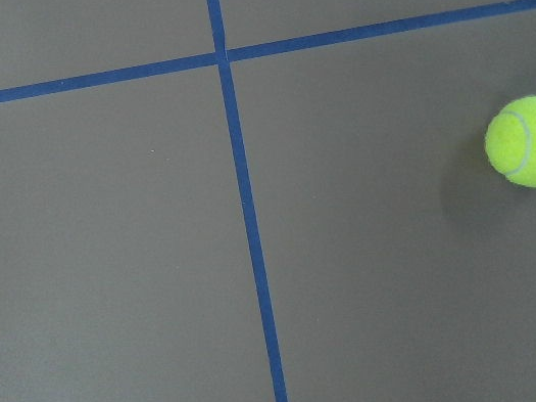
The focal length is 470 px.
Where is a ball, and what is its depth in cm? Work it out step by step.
Position in the image: (518, 140)
Edge pixels: (511, 102), (511, 182)
Span in the image = 182 − 102 = 80 px
Actual span ≈ 6.0 cm
Depth = focal length × actual span ÷ span in the image = 470 × 6.0 ÷ 80 = 35.2 cm
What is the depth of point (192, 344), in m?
0.40
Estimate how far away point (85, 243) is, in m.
0.40
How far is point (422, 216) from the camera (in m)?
0.39
